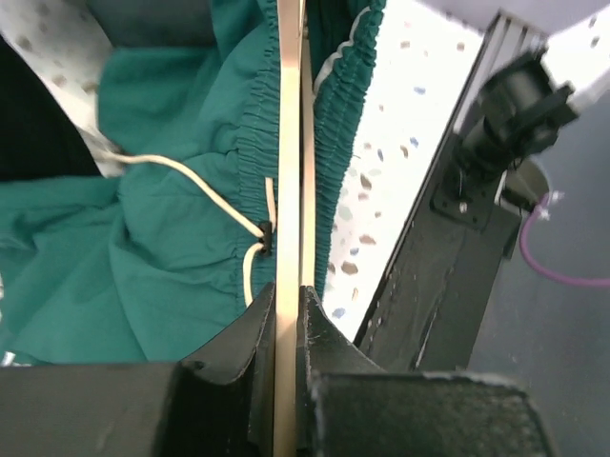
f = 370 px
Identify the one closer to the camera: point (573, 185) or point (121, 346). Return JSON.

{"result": "point (121, 346)"}

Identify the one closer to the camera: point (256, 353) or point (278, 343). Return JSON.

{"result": "point (256, 353)"}

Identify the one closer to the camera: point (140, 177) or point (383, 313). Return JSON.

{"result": "point (140, 177)"}

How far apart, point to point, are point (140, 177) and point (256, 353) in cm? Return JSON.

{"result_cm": 26.1}

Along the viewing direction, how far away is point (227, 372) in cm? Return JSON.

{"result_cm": 6.8}

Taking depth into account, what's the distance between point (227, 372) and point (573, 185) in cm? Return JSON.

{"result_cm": 56.7}

